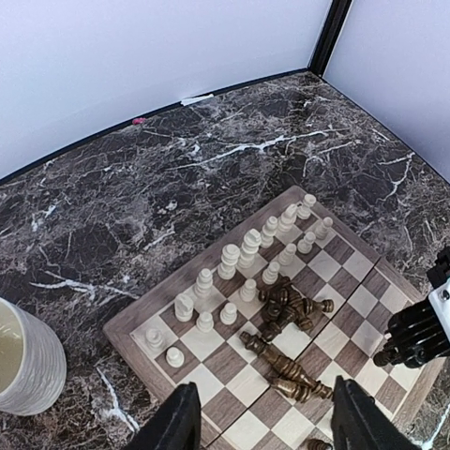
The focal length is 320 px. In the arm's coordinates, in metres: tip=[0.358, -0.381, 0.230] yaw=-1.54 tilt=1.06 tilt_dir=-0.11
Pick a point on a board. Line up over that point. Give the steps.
Board: at (247, 416)
Where the gripper would land: (216, 417)
Offset right in the picture ~ 0.027 m
Offset up in the picture ~ 0.001 m
Picture right, in the arm's axes = (cos(yaw), sin(yaw)) = (cos(-1.54), sin(-1.54)) = (0.031, -1.000)
Picture up, in the arm's axes = (-sin(yaw), cos(yaw)) = (1.000, 0.031)
Move = offset right * picture right + offset up * picture up = 0.027 * (0.031, -1.000) + 0.001 * (1.000, 0.031) = (0.002, -0.027) m
Goal = tip + move = (0.358, -0.381) + (0.002, -0.027) = (0.360, -0.408) m
Distance to move = sqrt(0.002**2 + (-0.027)**2) = 0.027 m
Already lined up (within 0.02 m)? 0.027 >= 0.02, so no
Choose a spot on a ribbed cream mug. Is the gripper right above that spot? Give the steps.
Ribbed cream mug: at (26, 370)
Where the gripper would land: (216, 417)
Offset right in the picture ~ -0.152 m
Offset up in the picture ~ 0.011 m
Picture right, in the arm's axes = (cos(yaw), sin(yaw)) = (cos(-1.54), sin(-1.54)) = (0.031, -1.000)
Picture up, in the arm's axes = (-sin(yaw), cos(yaw)) = (1.000, 0.031)
Move = offset right * picture right + offset up * picture up = -0.152 * (0.031, -1.000) + 0.011 * (1.000, 0.031) = (0.006, 0.152) m
Goal = tip + move = (0.358, -0.381) + (0.006, 0.152) = (0.364, -0.229) m
Distance to move = sqrt(0.006**2 + 0.152**2) = 0.152 m
Lined up (within 0.02 m)? 0.152 >= 0.02, so no
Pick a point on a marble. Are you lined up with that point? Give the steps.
Marble: at (76, 236)
Where the gripper would land: (216, 417)
Offset right in the picture ~ -0.174 m
Offset up in the picture ~ 0.178 m
Picture right, in the arm's axes = (cos(yaw), sin(yaw)) = (cos(-1.54), sin(-1.54)) = (0.031, -1.000)
Picture up, in the arm's axes = (-sin(yaw), cos(yaw)) = (1.000, 0.031)
Move = offset right * picture right + offset up * picture up = -0.174 * (0.031, -1.000) + 0.178 * (1.000, 0.031) = (0.173, 0.180) m
Goal = tip + move = (0.358, -0.381) + (0.173, 0.180) = (0.531, -0.201) m
Distance to move = sqrt(0.173**2 + 0.180**2) = 0.250 m
Lined up (within 0.02 m)? 0.250 >= 0.02, so no
